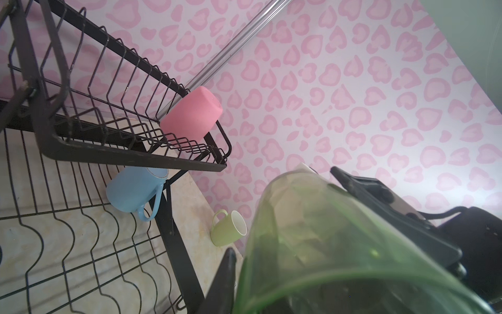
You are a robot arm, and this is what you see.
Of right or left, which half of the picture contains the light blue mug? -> Left.
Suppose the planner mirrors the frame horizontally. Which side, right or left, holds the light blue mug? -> Right.
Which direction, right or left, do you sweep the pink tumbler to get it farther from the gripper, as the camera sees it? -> Left.
